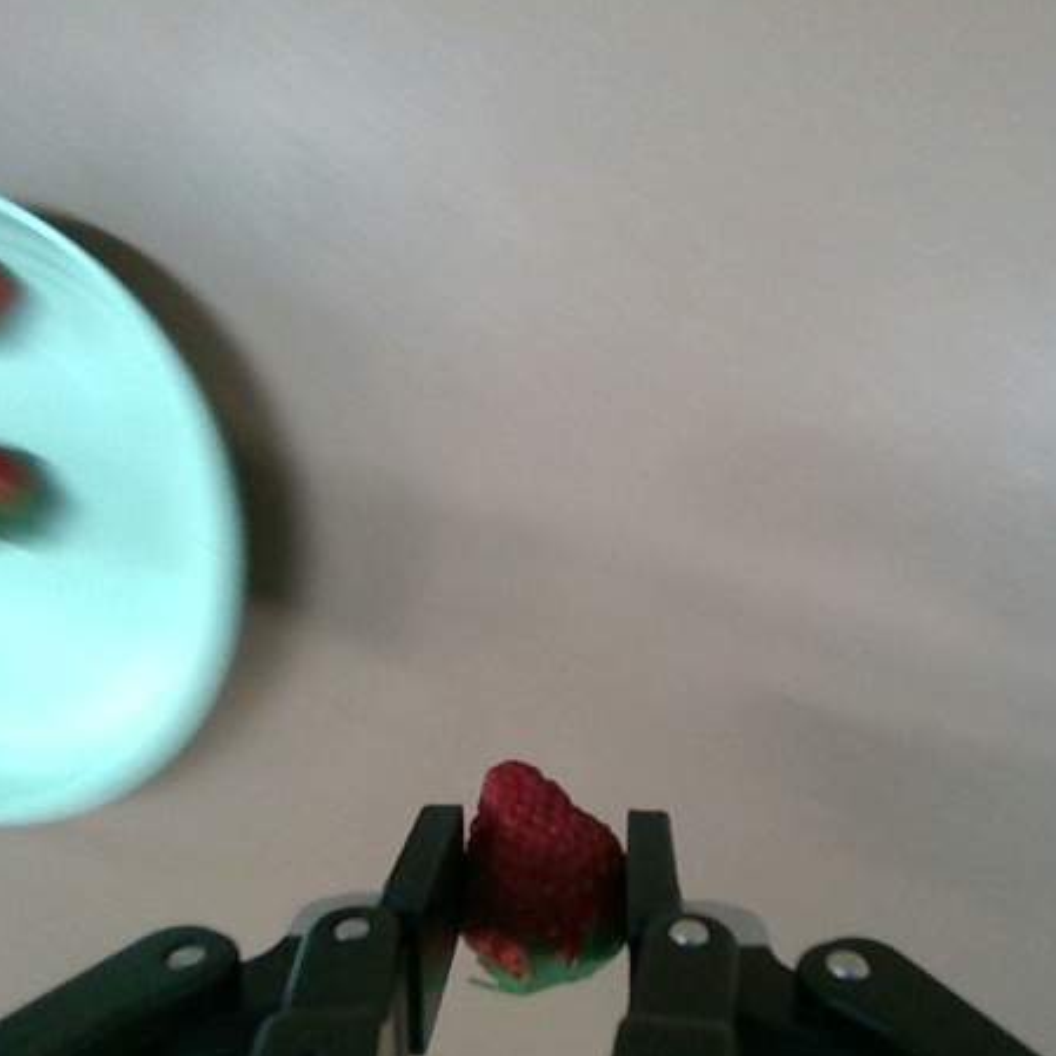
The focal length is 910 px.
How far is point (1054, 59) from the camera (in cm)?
23.5
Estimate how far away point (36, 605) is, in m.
0.296
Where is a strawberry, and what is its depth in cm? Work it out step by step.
Position in the image: (537, 864)
Edges: (544, 777), (544, 988)
Size in pixels = 988 − 777 = 211 px
True size ≈ 3.4 cm
Distance = focal length × true size ÷ size in pixels = 910 × 3.4 ÷ 211 = 14.7 cm
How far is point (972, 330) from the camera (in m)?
0.253
